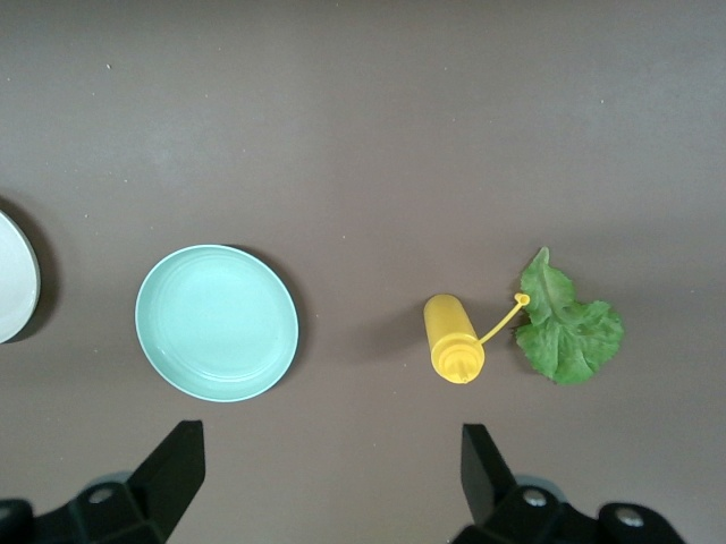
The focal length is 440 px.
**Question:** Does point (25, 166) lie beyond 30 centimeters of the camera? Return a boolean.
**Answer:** True

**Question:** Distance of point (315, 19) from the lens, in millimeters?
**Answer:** 464 millimeters

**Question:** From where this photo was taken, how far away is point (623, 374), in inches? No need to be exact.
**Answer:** 21 inches

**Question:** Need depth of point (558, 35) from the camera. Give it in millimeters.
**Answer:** 454 millimeters

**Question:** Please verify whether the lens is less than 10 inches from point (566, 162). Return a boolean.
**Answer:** False

